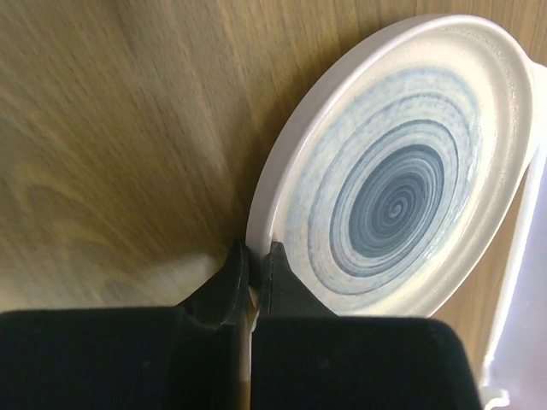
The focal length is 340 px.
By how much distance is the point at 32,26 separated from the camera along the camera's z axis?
0.281ft

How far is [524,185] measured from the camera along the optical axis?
0.290 m

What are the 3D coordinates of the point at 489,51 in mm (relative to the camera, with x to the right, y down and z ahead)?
(103, -76, 159)

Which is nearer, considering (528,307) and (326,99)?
(326,99)

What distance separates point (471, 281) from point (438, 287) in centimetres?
10.1

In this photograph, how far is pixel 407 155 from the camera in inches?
6.73

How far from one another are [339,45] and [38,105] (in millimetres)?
108

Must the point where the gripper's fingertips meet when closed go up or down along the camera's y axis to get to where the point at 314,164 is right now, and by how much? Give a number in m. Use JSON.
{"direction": "up", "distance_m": 0.037}

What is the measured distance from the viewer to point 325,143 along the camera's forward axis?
139 mm

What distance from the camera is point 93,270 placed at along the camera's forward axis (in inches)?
4.68

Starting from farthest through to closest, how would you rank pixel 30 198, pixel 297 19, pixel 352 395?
1. pixel 297 19
2. pixel 30 198
3. pixel 352 395

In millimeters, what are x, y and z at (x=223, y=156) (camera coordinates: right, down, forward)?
(-20, -20, 128)

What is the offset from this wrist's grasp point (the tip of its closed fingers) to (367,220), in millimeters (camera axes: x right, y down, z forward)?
(54, -13, 27)

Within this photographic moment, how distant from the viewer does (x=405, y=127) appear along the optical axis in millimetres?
161

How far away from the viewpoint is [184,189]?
0.409ft

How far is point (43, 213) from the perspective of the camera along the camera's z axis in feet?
0.339

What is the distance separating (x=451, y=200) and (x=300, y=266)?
0.117m

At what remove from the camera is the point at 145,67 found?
10.2cm

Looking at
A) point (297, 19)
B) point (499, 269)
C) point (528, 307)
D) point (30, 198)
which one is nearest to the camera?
point (30, 198)

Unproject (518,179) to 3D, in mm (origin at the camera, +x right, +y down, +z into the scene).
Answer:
(158, -19, 216)

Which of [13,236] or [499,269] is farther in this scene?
[499,269]

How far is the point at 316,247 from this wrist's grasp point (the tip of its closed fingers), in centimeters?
2.9

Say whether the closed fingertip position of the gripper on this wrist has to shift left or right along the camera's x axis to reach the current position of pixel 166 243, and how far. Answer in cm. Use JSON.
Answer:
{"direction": "left", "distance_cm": 3.6}

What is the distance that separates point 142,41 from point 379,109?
0.324ft

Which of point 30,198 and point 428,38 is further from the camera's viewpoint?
point 428,38

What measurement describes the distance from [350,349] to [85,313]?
27mm

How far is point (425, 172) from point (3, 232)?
0.616 feet
